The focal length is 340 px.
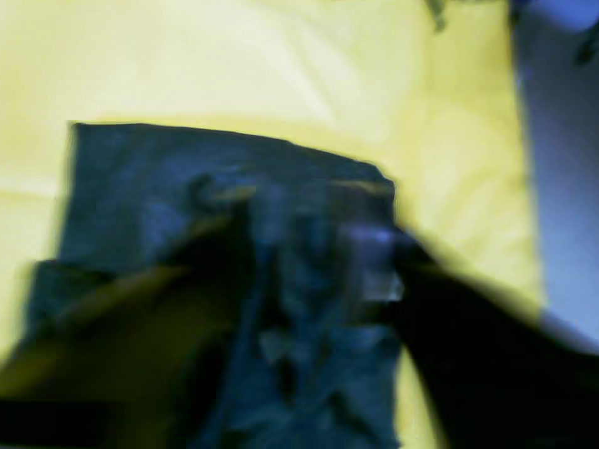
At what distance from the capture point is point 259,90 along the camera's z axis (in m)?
0.27

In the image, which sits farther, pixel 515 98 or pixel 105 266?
pixel 515 98

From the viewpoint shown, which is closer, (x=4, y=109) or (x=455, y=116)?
(x=4, y=109)

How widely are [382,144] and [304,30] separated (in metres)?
0.12

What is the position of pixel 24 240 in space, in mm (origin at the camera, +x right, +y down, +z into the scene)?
(-168, 10, 207)

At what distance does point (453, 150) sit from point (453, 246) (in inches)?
3.34

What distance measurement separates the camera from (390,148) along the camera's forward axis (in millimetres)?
281

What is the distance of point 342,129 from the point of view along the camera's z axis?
275 millimetres

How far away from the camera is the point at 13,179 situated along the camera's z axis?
0.21 metres

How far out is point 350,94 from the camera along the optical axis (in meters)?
0.28

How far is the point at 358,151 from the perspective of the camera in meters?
0.27

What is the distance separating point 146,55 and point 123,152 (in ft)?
0.26

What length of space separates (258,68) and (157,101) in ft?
0.27

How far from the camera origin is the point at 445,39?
325 millimetres

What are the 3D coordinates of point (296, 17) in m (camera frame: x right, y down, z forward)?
(-0.003, -0.175, 0.288)

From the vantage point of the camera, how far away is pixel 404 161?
0.920ft

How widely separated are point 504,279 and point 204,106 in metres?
0.27

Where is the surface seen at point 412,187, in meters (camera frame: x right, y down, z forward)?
(0.092, -0.030, 0.276)

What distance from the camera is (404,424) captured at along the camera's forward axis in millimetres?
221

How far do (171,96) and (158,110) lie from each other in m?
0.01
